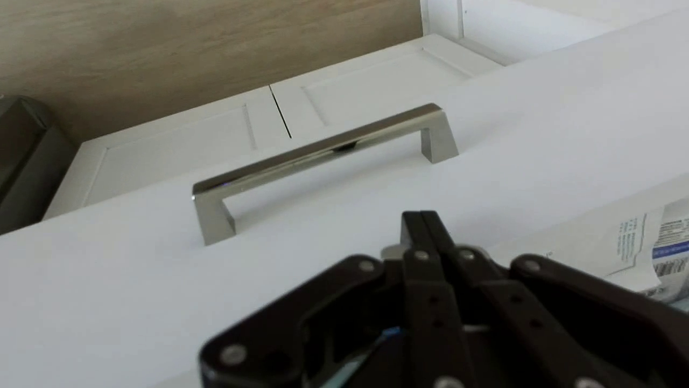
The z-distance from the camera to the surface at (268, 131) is 70.2 cm.
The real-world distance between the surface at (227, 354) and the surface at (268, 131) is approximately 64.4 cm.
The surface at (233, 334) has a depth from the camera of 9.2 cm.
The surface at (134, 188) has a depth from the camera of 63.0 cm.
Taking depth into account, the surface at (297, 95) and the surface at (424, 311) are 75.9 cm apart.
